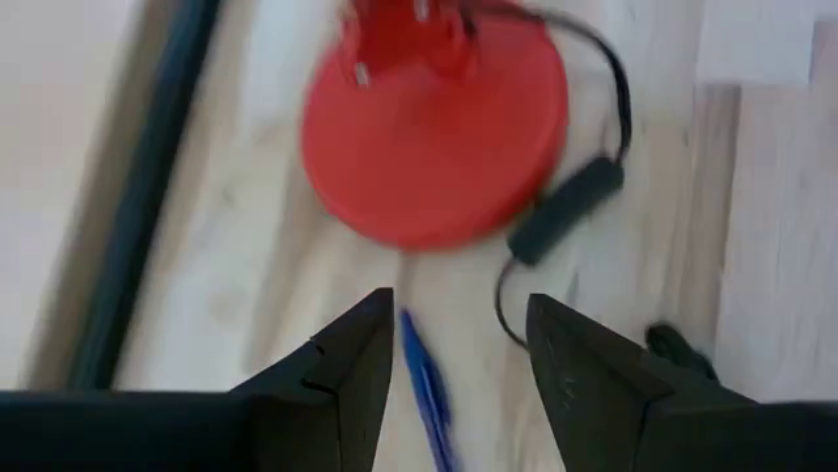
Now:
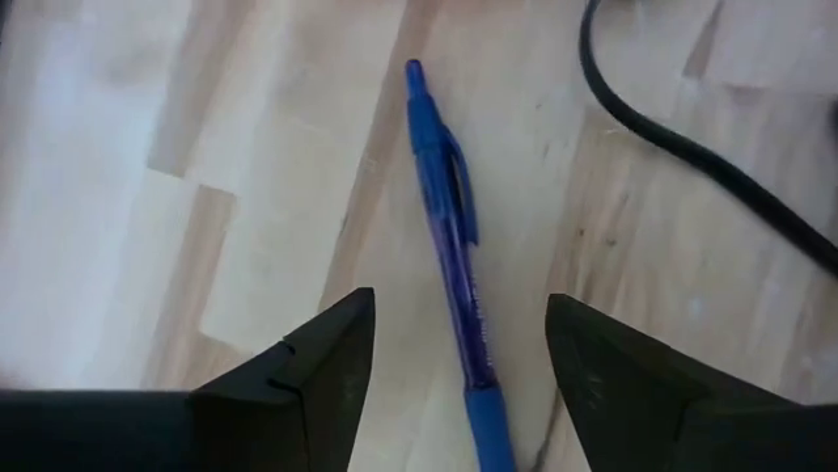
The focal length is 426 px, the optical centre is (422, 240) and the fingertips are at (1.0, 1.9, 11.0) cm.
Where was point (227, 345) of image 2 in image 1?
out of view
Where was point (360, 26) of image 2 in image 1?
[371, 282]
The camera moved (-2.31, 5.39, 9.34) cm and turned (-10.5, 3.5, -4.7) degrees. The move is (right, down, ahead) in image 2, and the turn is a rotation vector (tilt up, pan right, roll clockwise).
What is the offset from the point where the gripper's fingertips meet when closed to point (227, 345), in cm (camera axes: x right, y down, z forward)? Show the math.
In image 1: out of view, so can't triangulate
Depth by eye ≈ 15.7 cm
Right of the camera = (x - centre x) × depth / focal length = (227 - 422) × 15.7 / 426 = -7.2 cm
Down from the camera = (y - centre y) × depth / focal length = (345 - 240) × 15.7 / 426 = 3.9 cm
Offset = (right, down, depth) - fingertips = (-7.2, 3.9, 15.7) - (1.0, 1.9, 11.0) = (-8.2, 2.0, 4.7) cm
Between the fingers? no
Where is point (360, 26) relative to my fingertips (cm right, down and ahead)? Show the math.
In image 1: (371, 282)
Lens distortion: small
Corrected for the turn = (371, 282) rotated by (10.5, -3.5, 4.7) degrees = (344, 198)
Shift in y = 198 - 26 = 172 px
Pixels from centre = 198 - 240 = -42 px
Depth = (focal length × move down - pixels from centre × move ahead) / shift = (426 × 5.39 - (-42) × 9.34) / 172 = (2296.14 - (-392.28)) / 172 = 2688.42 / 172 = 15.6 cm
Right of the camera = (x - centre x) × depth / focal length = (360 - 422) × 15.6 / 426 = -2.3 cm
Down from the camera = (y - centre y) × depth / focal length = (26 - 240) × 15.6 / 426 = -7.8 cm
Offset = (right, down, depth) - fingertips = (-2.3, -7.8, 15.6) - (1.0, 1.9, 11.0) = (-3.3, -9.7, 4.6) cm
Between the fingers? no
